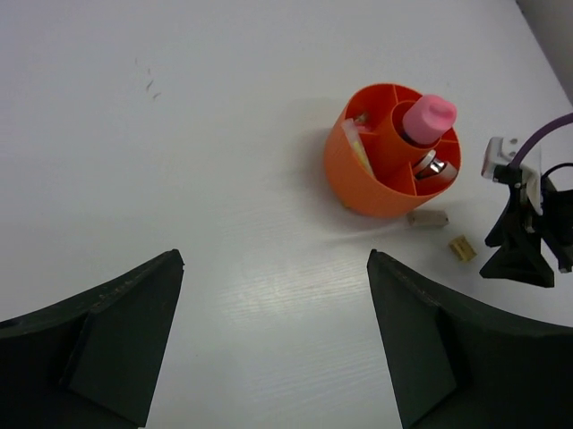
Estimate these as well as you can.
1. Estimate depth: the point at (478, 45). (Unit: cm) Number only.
63.0
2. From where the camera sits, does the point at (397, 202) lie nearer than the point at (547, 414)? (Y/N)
N.
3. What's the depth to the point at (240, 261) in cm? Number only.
38.6
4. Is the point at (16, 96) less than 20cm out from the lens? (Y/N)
N.
